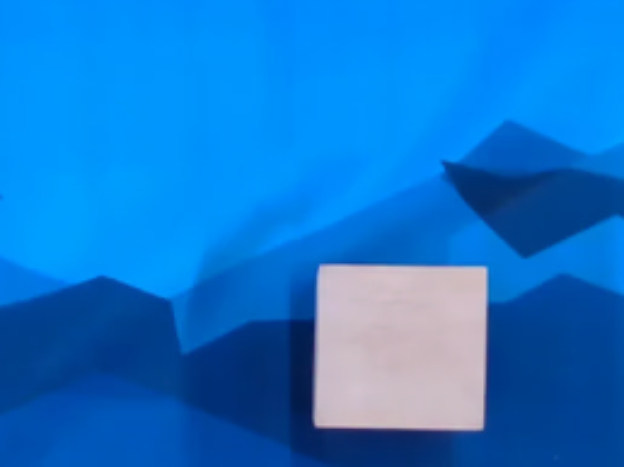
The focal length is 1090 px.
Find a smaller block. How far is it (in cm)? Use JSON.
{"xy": [397, 313], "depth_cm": 39.1}
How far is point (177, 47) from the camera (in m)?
0.44
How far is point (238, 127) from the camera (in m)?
0.44
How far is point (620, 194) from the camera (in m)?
0.45
